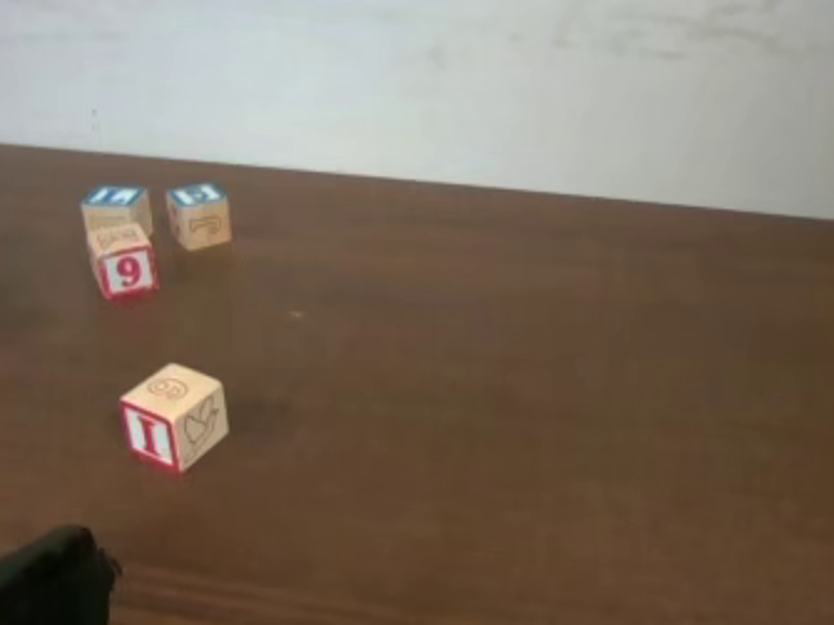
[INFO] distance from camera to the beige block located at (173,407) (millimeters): 331
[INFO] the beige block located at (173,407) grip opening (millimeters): 45
